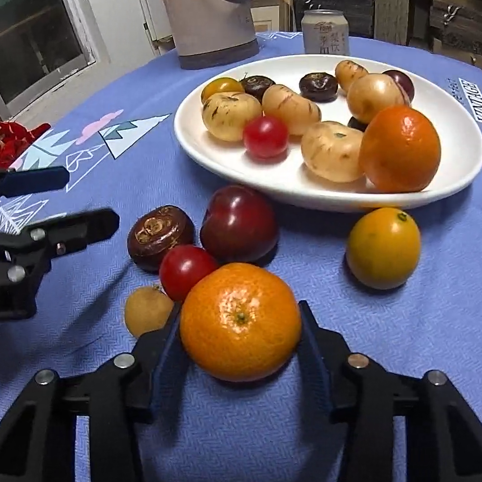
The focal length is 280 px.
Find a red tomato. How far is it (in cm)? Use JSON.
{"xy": [186, 271], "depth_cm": 12.4}
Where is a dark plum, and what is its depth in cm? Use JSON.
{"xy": [238, 224], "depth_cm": 12.7}
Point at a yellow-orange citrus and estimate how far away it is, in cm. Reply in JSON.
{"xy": [383, 248], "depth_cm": 10.8}
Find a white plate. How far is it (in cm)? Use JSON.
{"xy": [464, 143], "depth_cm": 15.1}
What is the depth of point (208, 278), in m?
0.106
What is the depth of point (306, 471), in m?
0.081
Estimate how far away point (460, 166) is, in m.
0.139
